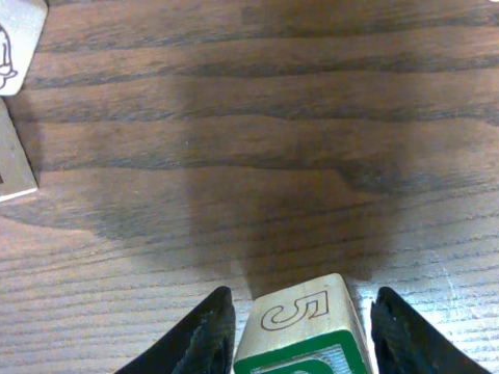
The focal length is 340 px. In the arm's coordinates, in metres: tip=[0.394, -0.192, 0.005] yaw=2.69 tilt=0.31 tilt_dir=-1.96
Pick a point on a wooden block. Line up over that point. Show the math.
Wooden block: at (303, 337)
Going straight down, the gripper lands at: (296, 306)
Offset right in the picture ≈ 0.002 m
Offset up in the picture ≈ 0.002 m
Picture right, in the arm's axes = (cos(yaw), sin(yaw)) = (cos(2.69), sin(2.69)) = (-0.900, 0.436)
Picture up, in the arm's axes = (-sin(yaw), cos(yaw)) = (-0.436, -0.900)
Move = offset right × picture right + offset up × picture up = 0.002 × (-0.900, 0.436) + 0.002 × (-0.436, -0.900) = (-0.003, -0.001) m
Goal = tip + move = (0.394, -0.192) + (-0.003, -0.001) = (0.391, -0.193) m
Length of the move = √((-0.003)² + (-0.001)²) = 0.003 m
Lined up before the move (within 0.02 m)? 0.003 < 0.02, so yes
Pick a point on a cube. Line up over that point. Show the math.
Cube: at (0, 180)
Going straight down, the gripper lands at: (296, 306)
Offset right in the picture ≈ -0.081 m
Offset up in the picture ≈ 0.035 m
Picture right, in the arm's axes = (cos(yaw), sin(yaw)) = (cos(2.69), sin(2.69)) = (-0.900, 0.436)
Picture up, in the arm's axes = (-sin(yaw), cos(yaw)) = (-0.436, -0.900)
Move = offset right × picture right + offset up × picture up = -0.081 × (-0.900, 0.436) + 0.035 × (-0.436, -0.900) = (0.058, -0.067) m
Goal = tip + move = (0.394, -0.192) + (0.058, -0.067) = (0.452, -0.259) m
Length of the move = √(0.058² + (-0.067)²) = 0.089 m
Lined up before the move (within 0.02 m)? 0.089 ≥ 0.02, so no
